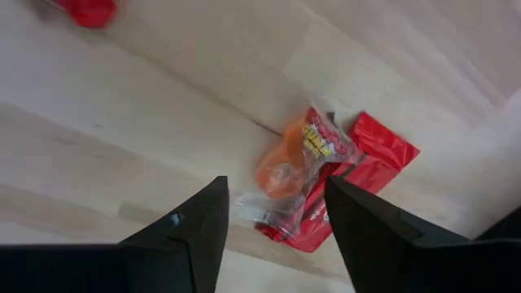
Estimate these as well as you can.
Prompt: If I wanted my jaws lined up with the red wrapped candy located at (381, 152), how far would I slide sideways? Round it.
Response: 5 cm to the right

